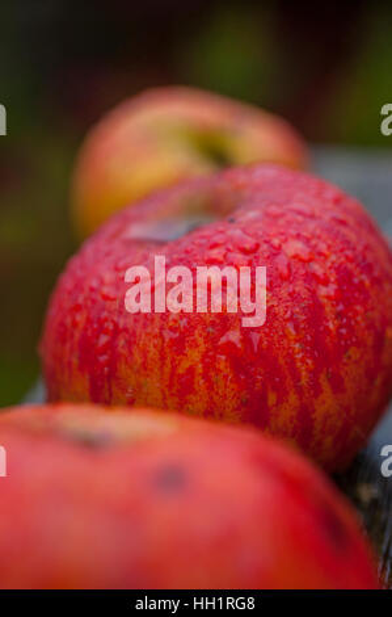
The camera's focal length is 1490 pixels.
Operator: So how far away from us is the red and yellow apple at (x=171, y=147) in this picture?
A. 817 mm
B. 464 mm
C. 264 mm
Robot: B.
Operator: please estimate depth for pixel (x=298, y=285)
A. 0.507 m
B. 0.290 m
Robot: B.
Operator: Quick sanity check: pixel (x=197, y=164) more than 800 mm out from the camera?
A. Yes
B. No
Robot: B.
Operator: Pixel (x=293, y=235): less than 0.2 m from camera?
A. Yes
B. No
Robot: B.
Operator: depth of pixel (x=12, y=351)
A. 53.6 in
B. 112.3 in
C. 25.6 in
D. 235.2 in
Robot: C.
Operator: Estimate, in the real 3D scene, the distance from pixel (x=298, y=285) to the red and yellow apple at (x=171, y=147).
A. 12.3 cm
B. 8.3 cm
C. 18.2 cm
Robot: C.
